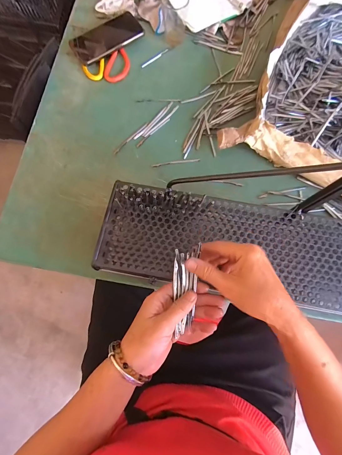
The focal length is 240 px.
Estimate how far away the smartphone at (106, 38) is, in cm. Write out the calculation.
Edges: (74, 55), (138, 21)
True span across the view ≈ 16.6 cm
Span in pixels = √((138 - 74)² + (55 - 21)²) = 72 px
Depth = focal length · true span / span in pixels = 240 · 16.6 / 72 = 55.3 cm
